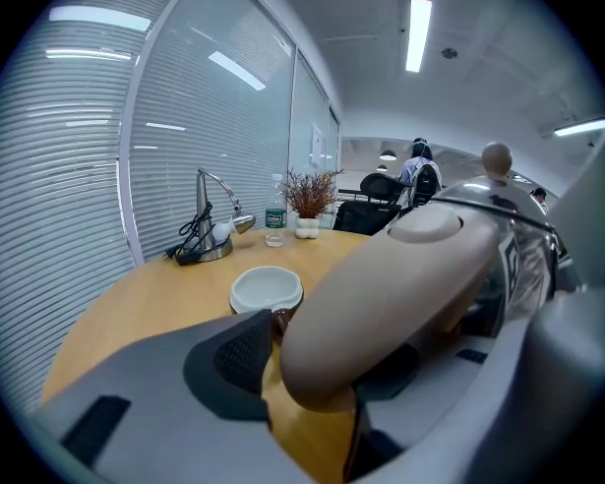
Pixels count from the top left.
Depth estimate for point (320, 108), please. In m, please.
1.539 meters
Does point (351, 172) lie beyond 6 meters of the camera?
nope
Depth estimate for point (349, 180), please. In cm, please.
380.6 centimeters
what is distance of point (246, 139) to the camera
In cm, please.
71.2 centimeters
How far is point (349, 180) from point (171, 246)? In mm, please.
4158 millimeters
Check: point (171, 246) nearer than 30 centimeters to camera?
nope
